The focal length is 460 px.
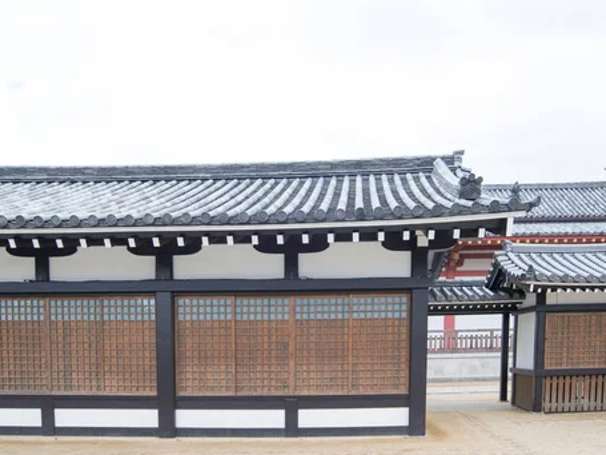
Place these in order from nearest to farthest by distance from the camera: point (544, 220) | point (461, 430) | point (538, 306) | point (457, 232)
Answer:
point (457, 232) < point (461, 430) < point (538, 306) < point (544, 220)

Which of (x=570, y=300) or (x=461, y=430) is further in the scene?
(x=570, y=300)

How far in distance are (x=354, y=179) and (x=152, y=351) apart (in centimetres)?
570

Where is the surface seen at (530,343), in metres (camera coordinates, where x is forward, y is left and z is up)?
(11.30, -5.33, -2.73)

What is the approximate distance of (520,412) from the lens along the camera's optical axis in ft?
36.5

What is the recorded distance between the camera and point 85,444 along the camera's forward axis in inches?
306

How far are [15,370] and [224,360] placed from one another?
393 cm

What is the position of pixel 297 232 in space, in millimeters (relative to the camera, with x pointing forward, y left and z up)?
(7346, 95, -85)

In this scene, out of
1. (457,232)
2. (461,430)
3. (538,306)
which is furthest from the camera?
(538,306)

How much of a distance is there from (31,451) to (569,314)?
11376 millimetres

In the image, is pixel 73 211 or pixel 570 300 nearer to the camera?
pixel 73 211

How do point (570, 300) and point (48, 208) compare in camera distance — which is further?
point (570, 300)

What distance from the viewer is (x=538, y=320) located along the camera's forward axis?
10.9m

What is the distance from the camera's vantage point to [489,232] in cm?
784

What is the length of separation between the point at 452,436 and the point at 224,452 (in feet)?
13.6

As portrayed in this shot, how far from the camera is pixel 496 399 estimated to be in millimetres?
14591

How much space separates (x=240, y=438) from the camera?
8187mm

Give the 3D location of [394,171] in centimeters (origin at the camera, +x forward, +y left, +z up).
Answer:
(1079, -210, 129)

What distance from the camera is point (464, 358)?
2008 cm

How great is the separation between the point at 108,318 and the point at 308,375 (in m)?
3.79

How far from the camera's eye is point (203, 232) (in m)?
7.24

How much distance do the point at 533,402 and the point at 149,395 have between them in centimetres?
857

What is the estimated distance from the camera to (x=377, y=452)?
758 cm
